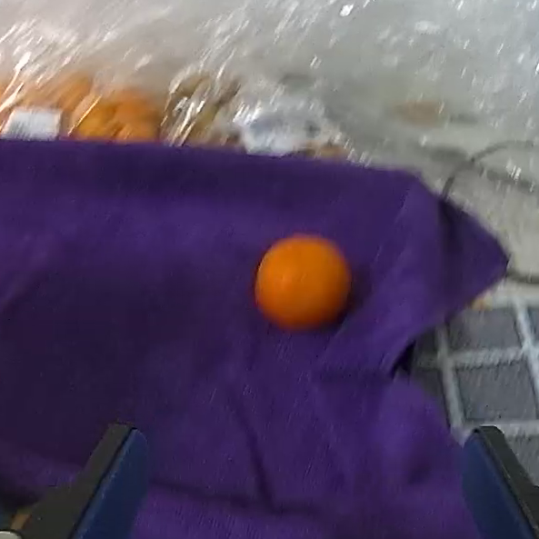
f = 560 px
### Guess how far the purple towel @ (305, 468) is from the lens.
8.3 in

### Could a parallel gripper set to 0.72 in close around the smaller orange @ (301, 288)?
no

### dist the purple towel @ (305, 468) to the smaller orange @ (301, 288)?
3.0 in

